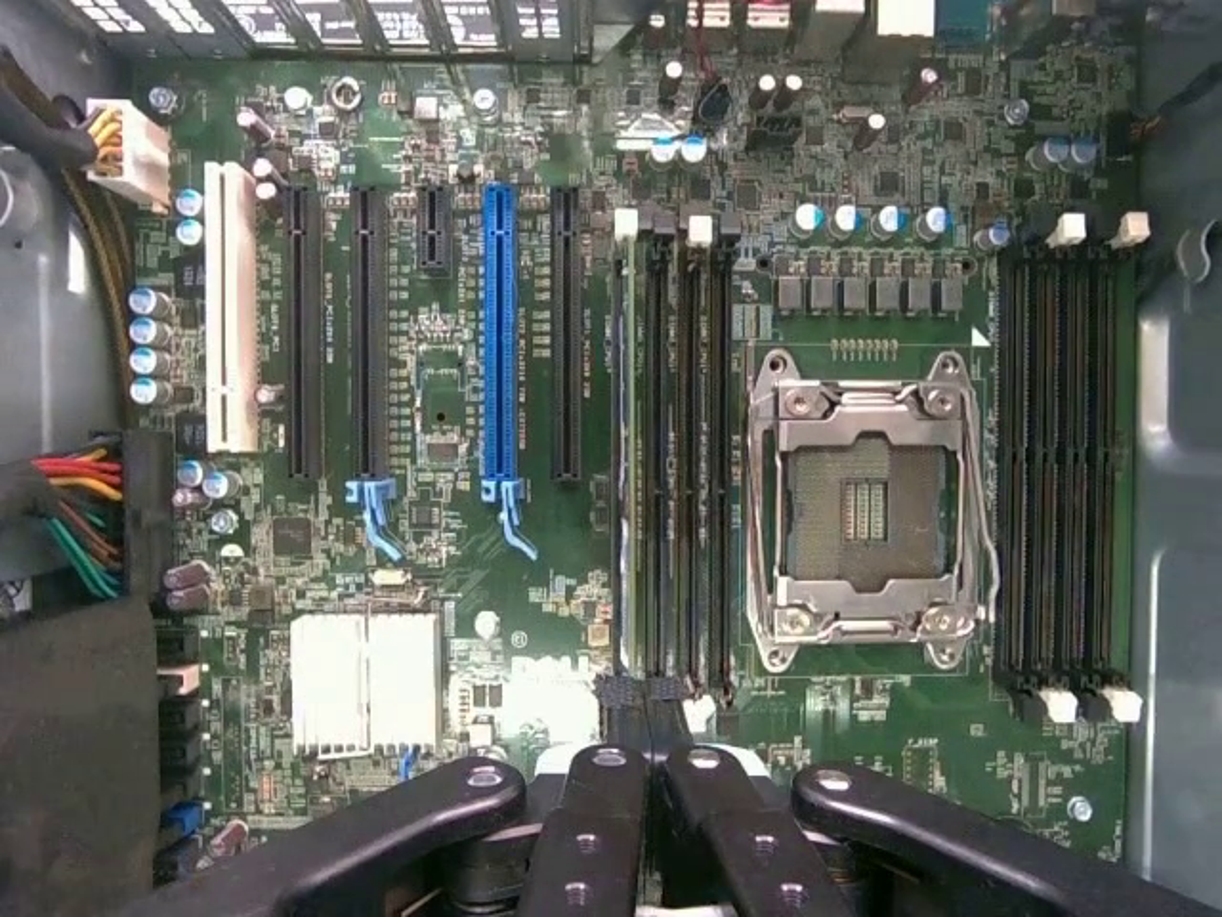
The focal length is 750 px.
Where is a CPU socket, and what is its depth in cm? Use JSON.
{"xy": [867, 520], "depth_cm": 24.1}
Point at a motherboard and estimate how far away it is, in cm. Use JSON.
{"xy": [697, 358], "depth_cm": 23.9}
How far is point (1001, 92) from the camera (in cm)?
24.2
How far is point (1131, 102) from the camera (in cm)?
24.4
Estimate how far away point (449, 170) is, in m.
0.24
